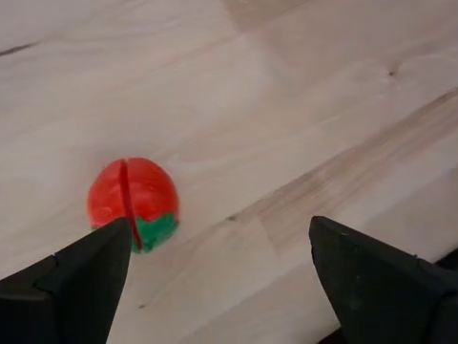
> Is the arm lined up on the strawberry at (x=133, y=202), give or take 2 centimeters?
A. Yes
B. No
B. No
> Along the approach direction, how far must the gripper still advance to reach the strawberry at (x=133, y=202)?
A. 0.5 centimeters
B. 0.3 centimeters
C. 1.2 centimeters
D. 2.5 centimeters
D. 2.5 centimeters
